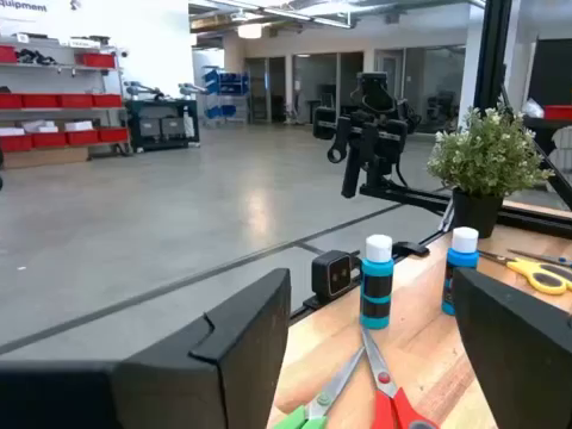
Prompt: Which side of the small paint bottle @ [377, 268] do I nudge, right or left, so it ends up farther from the middle of the image?
Response: left

Prompt: Which direction, right or left, would a camera pan that heads toward the small paint bottle @ [377, 268]?
Response: right

